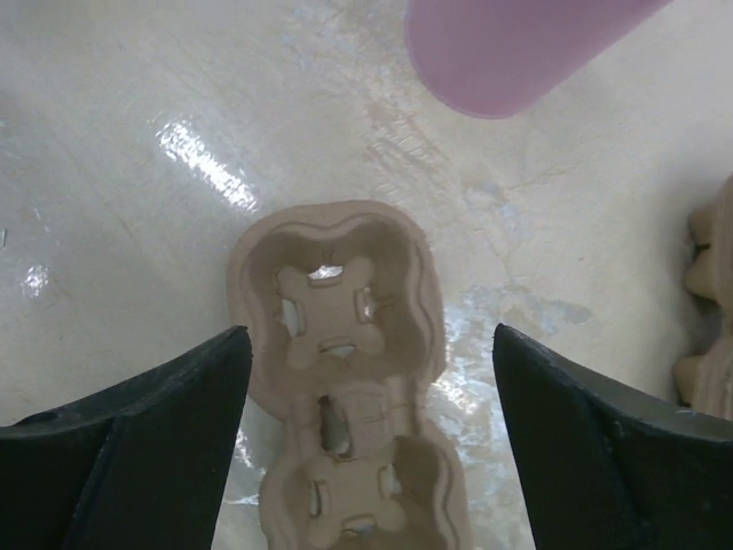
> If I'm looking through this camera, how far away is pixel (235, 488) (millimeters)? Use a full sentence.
The distance from the camera to pixel (235, 488) is 248 millimeters.
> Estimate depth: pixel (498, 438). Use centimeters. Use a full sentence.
In this image, the depth of pixel (498, 438) is roughly 28.4 centimeters.
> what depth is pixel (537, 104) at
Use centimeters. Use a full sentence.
From the lens, pixel (537, 104) is about 29.8 centimeters away.
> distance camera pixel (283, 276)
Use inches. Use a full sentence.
The camera sees pixel (283, 276) at a depth of 10.1 inches.
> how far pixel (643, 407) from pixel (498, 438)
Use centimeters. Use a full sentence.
The segment joining pixel (643, 407) and pixel (498, 438) has a length of 22.0 centimeters.
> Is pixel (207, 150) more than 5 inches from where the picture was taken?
Yes.
